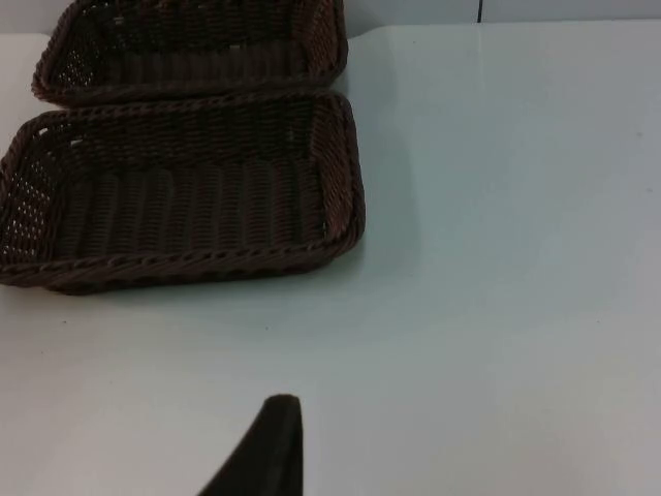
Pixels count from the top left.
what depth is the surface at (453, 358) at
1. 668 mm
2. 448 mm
2

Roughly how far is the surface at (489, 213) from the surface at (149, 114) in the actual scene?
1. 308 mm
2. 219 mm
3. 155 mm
1

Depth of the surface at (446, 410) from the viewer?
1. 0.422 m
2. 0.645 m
1

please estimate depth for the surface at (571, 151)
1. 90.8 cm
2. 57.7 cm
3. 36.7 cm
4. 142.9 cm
2

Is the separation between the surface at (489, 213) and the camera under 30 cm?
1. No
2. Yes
1

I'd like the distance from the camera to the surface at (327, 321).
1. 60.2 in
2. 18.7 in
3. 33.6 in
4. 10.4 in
2

